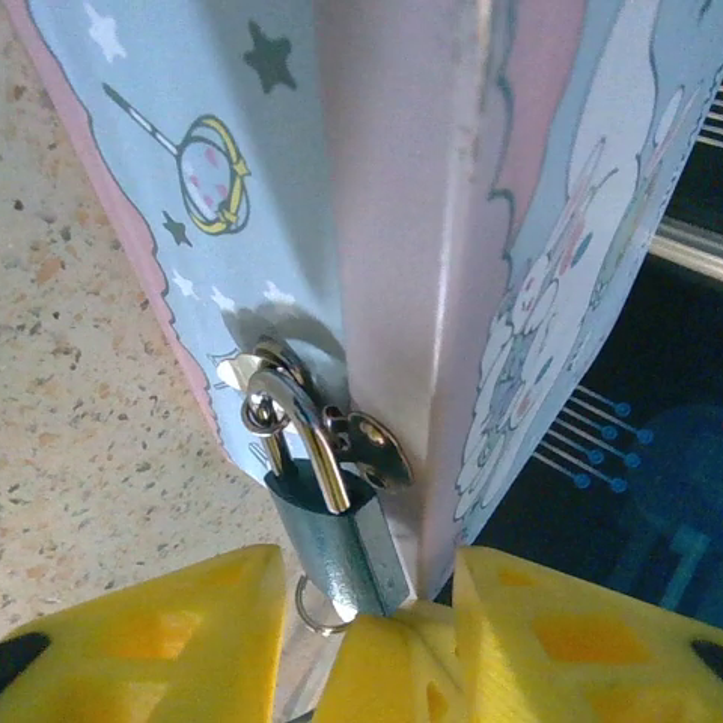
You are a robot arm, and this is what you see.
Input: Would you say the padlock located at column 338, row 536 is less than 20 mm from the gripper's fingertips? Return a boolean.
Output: True
